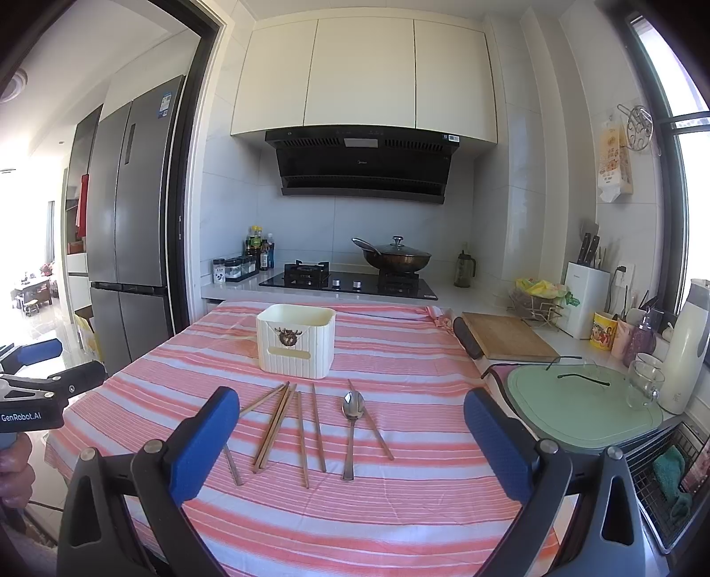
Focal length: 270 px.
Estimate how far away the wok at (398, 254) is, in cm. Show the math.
Real size ~ 29.8 cm
Endpoints: (363, 254), (430, 254)
Size in the image = 430 - 363 = 67 px
Depth = focal length * real size / size in the image = 270 * 29.8 / 67 = 120.1 cm
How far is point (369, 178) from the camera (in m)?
1.287
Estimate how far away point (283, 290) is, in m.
1.071
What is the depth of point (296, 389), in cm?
53.1
